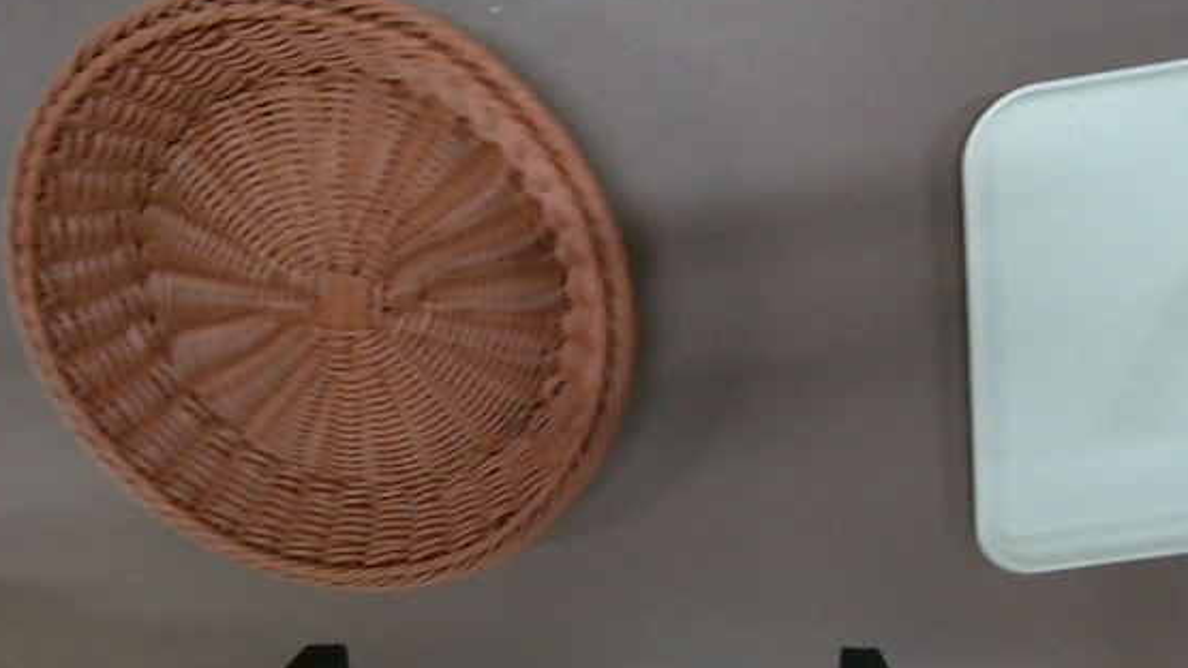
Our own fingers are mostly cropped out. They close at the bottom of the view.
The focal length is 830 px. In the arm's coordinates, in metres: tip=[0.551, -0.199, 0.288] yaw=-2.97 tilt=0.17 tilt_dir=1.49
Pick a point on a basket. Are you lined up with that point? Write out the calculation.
Basket: at (322, 275)
Where the gripper would land: (659, 312)
Gap right in the image: about -0.171 m
Gap up in the image: about 0.024 m
Image right, in the arm's axes = (cos(yaw), sin(yaw)) = (cos(-2.97), sin(-2.97)) = (-0.985, -0.171)
Image up, in the arm's axes = (-sin(yaw), cos(yaw)) = (0.171, -0.985)
Move = gap right * image right + gap up * image up = -0.171 * (-0.985, -0.171) + 0.024 * (0.171, -0.985) = (0.173, 0.006) m
New position = tip + move = (0.551, -0.199) + (0.173, 0.006) = (0.724, -0.193) m
Distance to move = sqrt(0.173^2 + 0.006^2) = 0.173 m
Lined up (within 0.02 m)? 0.173 >= 0.02, so no
